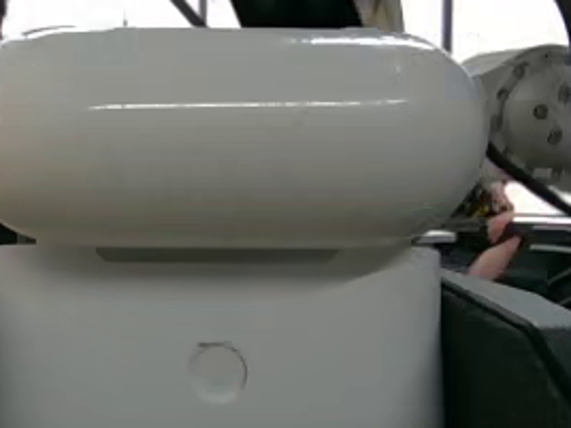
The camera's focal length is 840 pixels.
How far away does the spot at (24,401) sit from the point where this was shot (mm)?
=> roughly 84 mm
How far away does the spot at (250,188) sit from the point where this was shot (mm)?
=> roughly 81 mm
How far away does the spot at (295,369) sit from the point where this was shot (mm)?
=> roughly 86 mm
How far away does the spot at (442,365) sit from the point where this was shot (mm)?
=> roughly 95 mm
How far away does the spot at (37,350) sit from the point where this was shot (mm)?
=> roughly 84 mm
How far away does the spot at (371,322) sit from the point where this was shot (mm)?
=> roughly 88 mm
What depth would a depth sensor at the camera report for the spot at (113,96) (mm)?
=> roughly 80 mm
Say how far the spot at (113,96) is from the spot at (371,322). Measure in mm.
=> roughly 35 mm
